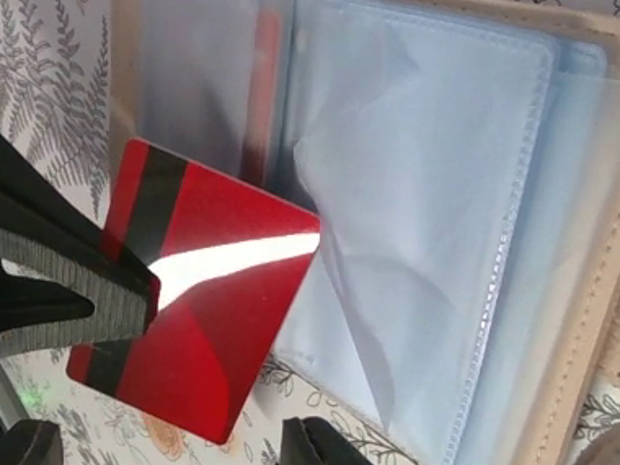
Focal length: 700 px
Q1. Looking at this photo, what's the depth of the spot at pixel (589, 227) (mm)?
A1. Roughly 135 millimetres.

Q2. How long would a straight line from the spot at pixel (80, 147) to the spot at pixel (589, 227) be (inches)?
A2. Roughly 7.5 inches.

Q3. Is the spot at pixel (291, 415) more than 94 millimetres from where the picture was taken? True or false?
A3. True.

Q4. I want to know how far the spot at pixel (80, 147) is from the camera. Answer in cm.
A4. Roughly 26.3 centimetres.

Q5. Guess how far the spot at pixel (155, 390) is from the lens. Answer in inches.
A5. Roughly 8.0 inches.

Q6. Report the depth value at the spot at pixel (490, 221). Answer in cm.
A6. Roughly 14.6 centimetres.

